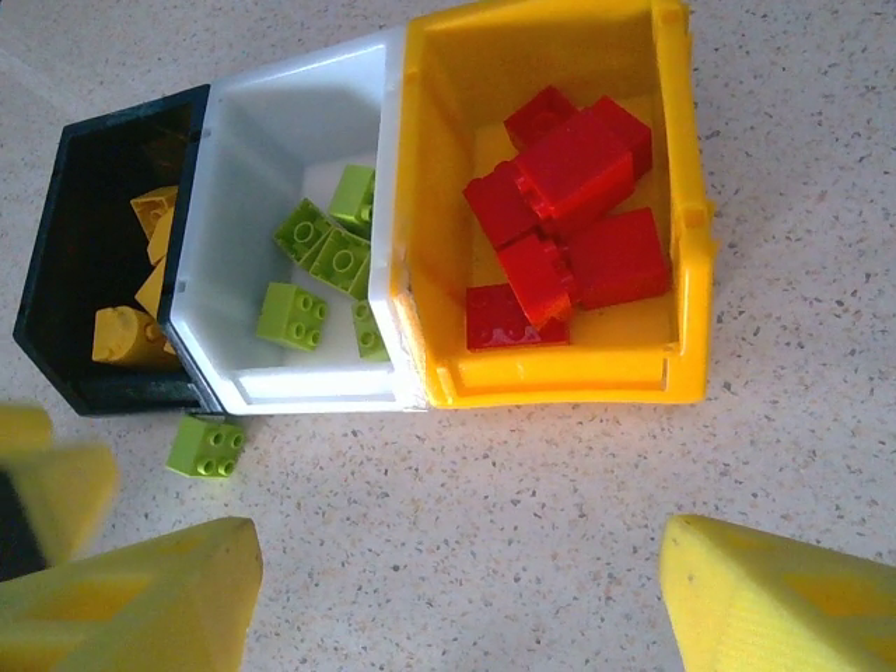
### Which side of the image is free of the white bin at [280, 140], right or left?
right

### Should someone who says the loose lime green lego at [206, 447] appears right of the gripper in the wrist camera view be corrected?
yes

